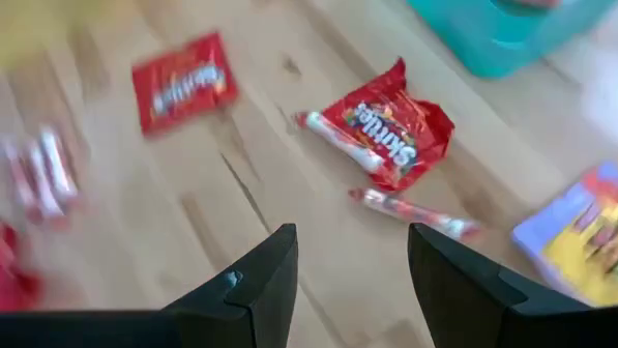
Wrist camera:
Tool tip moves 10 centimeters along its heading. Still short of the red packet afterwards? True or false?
True
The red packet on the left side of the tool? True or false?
False
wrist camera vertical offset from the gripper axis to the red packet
Up: 1.5 centimeters
